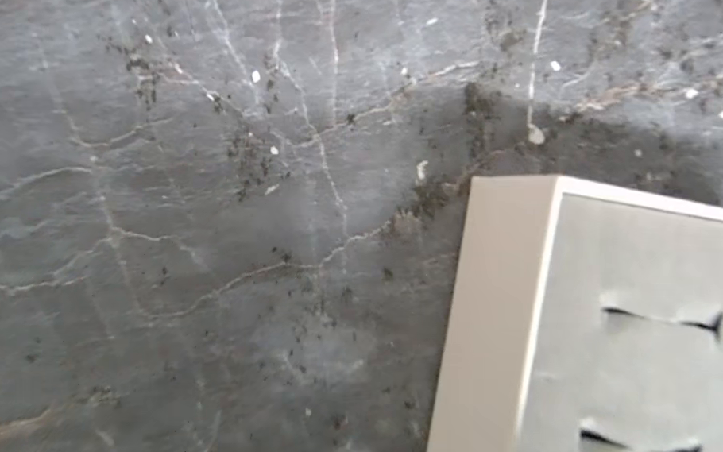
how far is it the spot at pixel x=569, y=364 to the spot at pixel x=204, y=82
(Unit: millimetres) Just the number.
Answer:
90
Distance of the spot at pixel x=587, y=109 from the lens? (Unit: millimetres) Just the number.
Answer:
133
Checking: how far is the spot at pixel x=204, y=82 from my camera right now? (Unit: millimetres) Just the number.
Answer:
106
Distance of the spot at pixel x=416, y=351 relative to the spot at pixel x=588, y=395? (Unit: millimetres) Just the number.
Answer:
35
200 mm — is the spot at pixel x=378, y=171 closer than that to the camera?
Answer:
Yes
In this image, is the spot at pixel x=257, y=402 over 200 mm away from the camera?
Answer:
No
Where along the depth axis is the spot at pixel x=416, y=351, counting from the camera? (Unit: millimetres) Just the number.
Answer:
125
